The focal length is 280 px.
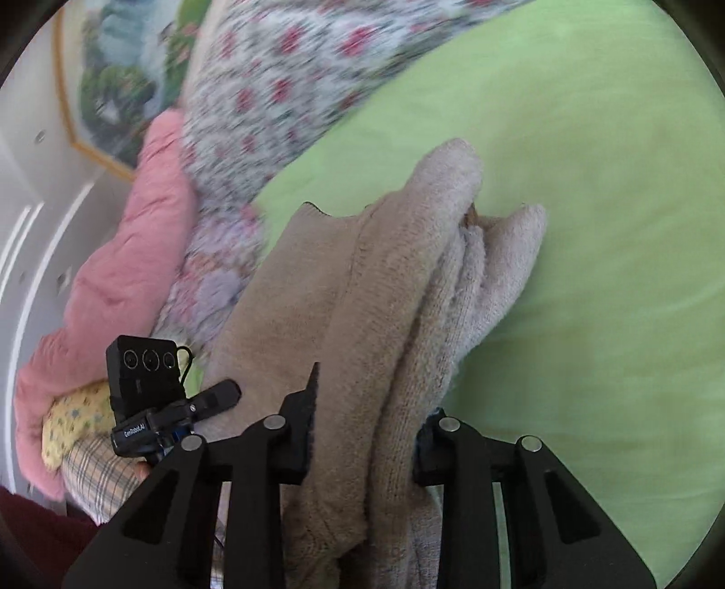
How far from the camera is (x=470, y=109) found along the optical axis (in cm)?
23.9

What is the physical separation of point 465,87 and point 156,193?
816 mm

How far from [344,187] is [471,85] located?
25.1 cm

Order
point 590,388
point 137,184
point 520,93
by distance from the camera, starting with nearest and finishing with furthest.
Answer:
point 590,388
point 520,93
point 137,184

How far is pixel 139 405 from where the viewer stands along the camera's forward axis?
186 mm

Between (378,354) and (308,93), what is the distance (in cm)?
44.7

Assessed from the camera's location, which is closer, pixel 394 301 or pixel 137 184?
pixel 394 301

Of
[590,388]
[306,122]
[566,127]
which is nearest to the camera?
[590,388]

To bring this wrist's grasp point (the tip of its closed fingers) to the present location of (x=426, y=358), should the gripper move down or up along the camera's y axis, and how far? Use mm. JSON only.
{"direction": "up", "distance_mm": 20}

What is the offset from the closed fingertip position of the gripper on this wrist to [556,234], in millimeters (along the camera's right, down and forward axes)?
(120, -75, 8)

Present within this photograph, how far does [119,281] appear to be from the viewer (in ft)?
1.848

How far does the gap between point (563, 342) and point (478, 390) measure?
2.12 inches

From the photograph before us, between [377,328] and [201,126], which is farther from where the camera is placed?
[201,126]

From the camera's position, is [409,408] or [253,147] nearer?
[409,408]

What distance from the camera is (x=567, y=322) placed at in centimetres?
11.2

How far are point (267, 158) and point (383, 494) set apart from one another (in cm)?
63.2

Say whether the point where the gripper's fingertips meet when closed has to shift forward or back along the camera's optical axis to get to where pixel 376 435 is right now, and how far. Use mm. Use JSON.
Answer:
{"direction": "back", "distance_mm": 60}

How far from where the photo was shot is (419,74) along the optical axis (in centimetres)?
27.1

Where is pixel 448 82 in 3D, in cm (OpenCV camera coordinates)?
(10.8, -26.1, 25.0)

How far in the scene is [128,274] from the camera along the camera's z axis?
575mm

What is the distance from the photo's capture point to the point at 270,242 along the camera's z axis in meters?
0.623

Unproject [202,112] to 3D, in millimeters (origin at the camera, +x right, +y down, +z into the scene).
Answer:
(-338, -402, 431)

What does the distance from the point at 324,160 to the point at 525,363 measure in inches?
18.33

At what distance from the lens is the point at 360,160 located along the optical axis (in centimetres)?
38.4

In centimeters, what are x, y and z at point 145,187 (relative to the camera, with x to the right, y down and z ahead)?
(-67.0, -34.6, 63.0)

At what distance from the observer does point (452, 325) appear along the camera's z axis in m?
0.082

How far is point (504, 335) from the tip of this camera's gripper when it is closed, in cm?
8.4
